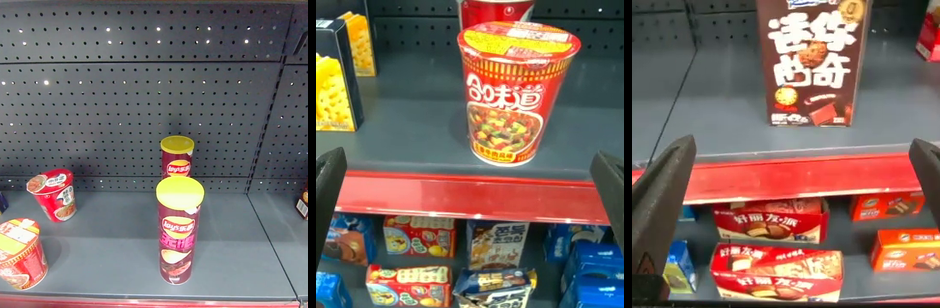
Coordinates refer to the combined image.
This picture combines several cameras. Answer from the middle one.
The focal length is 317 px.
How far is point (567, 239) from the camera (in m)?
0.620
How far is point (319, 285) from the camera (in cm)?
53.1
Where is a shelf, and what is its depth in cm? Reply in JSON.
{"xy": [415, 135], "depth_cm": 32.3}
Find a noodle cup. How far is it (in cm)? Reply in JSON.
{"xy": [519, 92], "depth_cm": 23.6}
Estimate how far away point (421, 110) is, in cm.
36.2
